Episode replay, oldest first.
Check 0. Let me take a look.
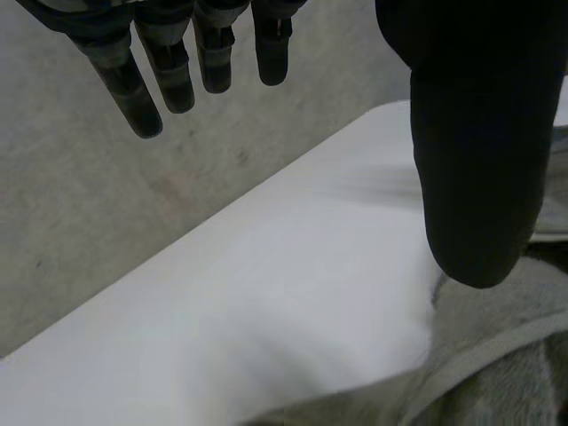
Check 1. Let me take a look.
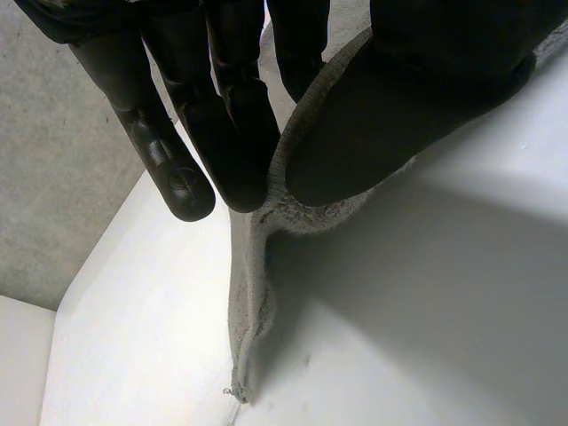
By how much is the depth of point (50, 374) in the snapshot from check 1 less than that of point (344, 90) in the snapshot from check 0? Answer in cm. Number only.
41.4
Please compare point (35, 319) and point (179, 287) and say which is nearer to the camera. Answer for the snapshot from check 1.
point (179, 287)
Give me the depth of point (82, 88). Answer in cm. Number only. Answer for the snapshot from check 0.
57.4
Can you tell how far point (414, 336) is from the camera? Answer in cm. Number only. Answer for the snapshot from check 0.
28.0
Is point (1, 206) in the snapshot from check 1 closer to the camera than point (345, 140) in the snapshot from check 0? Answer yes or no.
Yes
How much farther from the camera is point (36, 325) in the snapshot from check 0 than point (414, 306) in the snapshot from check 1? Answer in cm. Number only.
44.9
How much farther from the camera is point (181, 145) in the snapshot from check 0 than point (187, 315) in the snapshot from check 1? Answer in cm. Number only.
41.5
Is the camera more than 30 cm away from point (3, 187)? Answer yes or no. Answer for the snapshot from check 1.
Yes
